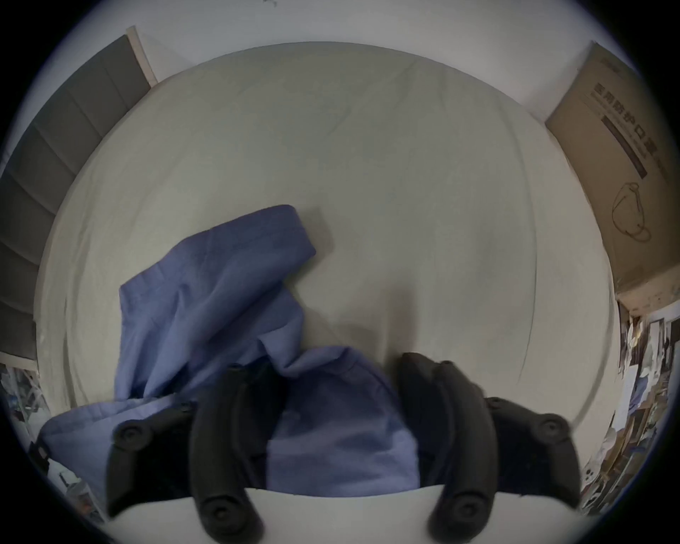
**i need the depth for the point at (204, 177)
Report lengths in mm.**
Roughly 125 mm from the viewpoint.

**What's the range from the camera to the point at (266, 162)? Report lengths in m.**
Its depth is about 0.129 m.

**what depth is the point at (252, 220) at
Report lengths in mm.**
99 mm, roughly.

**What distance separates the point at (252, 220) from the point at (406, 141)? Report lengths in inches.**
They're about 5.5 in apart.

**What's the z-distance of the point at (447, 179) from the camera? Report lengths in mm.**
Estimated at 132 mm.

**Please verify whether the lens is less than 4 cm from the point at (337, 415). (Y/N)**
N.

